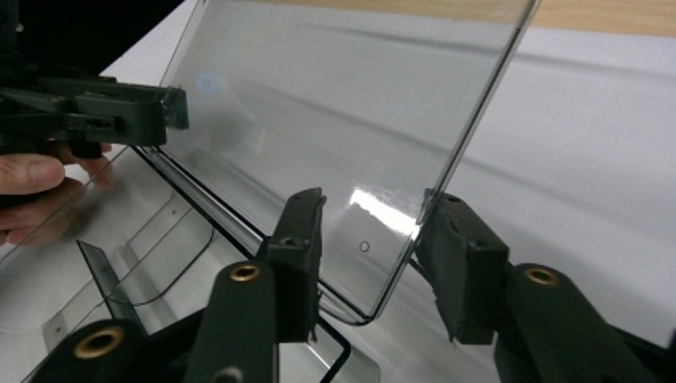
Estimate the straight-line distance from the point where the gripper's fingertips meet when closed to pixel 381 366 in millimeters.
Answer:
60

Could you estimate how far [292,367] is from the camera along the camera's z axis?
0.447 feet

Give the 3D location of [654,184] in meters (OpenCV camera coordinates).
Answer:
(0.117, -0.003, 0.127)

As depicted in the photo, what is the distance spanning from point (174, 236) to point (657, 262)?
0.737 feet

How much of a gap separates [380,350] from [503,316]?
7.3 centimetres

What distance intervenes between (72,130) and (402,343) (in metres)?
0.19

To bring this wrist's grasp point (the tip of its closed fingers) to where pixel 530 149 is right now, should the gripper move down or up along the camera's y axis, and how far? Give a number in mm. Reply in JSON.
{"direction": "up", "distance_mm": 25}

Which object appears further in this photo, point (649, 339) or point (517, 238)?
point (517, 238)

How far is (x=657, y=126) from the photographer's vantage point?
13.8 centimetres

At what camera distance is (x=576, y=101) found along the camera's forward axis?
0.16 meters

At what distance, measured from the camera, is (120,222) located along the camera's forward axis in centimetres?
23.6

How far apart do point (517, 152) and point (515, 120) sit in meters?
0.02

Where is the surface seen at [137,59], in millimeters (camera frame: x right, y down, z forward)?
(-240, -158, 414)

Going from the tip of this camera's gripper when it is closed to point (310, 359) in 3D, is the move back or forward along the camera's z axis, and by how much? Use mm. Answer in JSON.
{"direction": "forward", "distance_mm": 23}

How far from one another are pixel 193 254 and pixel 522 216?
165 millimetres

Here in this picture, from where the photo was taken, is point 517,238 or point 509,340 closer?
point 509,340

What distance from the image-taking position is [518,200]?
14.3 centimetres

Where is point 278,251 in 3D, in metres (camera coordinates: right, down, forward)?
(-0.012, 0.012, 0.068)

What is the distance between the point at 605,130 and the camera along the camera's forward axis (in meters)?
0.15

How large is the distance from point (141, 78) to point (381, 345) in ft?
1.25

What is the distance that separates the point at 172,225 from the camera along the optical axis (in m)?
0.21

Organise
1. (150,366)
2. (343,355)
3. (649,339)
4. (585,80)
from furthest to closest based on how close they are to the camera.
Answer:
(585,80), (649,339), (343,355), (150,366)

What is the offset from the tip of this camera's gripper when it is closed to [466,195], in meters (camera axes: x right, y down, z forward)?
(0.048, -0.005, 0.041)

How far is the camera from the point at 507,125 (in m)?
0.17

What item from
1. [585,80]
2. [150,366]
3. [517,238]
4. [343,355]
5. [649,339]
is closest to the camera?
[150,366]

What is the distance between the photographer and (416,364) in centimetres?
12.3

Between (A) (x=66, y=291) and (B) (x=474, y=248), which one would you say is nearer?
(B) (x=474, y=248)
